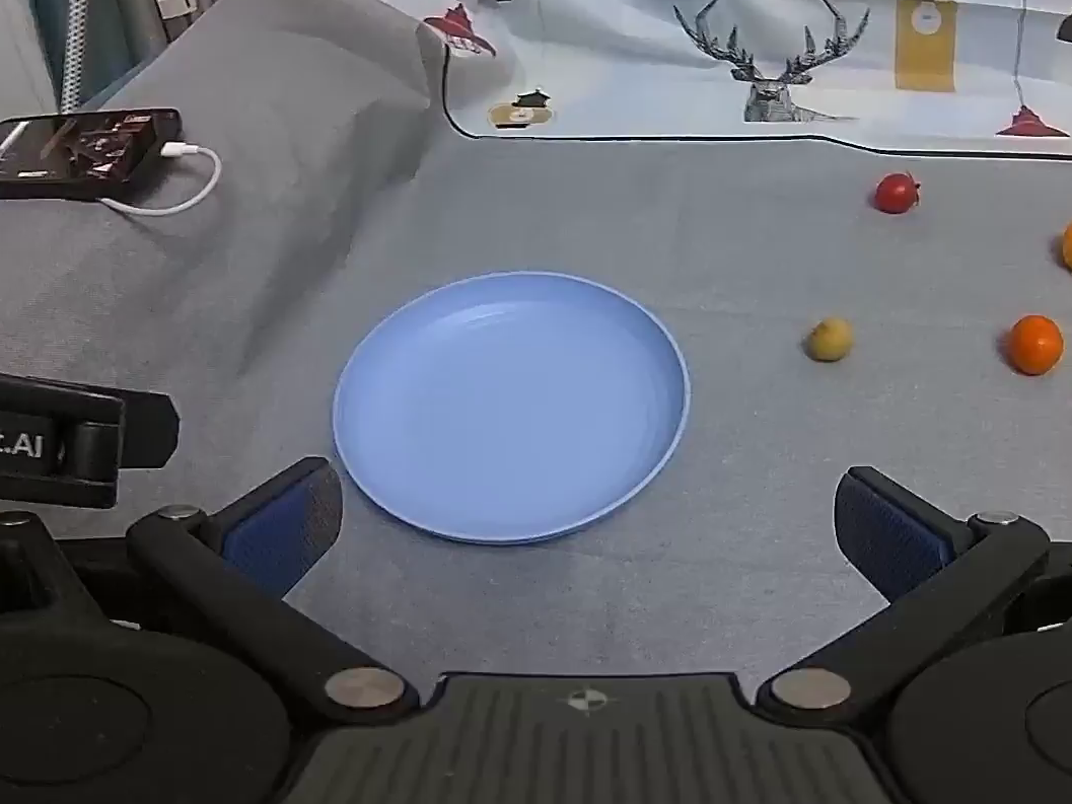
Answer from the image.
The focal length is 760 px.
In this photo, which way must the phone travel vertically to reach the blue plate at (x=508, y=408): up or down? -> Down.
With the gripper camera view in mind, would the blue plate at (x=508, y=408) be wider than 38 cm? -> No.
Determine if the blue plate at (x=508, y=408) sits right or left of the phone in the picture. -> Right.
